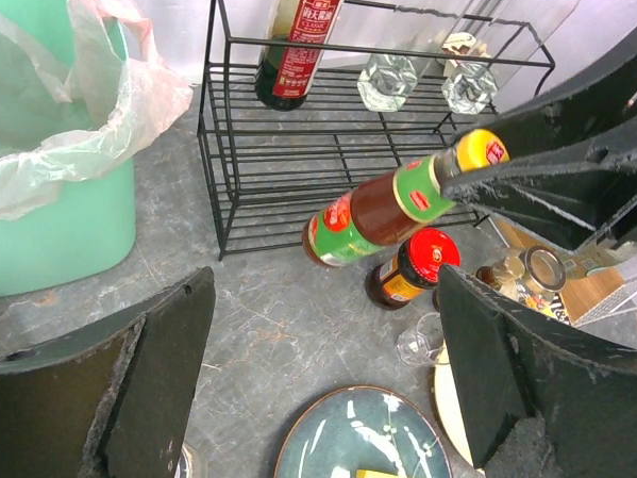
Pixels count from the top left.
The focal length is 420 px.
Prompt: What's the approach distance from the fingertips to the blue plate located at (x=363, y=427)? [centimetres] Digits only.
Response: 5.0

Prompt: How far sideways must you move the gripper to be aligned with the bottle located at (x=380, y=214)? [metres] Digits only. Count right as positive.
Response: +0.037

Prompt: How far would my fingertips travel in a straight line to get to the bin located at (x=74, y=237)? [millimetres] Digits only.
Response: 321

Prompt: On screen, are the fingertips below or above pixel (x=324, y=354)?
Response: above

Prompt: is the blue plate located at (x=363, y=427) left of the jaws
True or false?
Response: false

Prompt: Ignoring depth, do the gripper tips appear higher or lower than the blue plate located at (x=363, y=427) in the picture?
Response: higher

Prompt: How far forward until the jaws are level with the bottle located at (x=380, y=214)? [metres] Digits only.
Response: 0.112

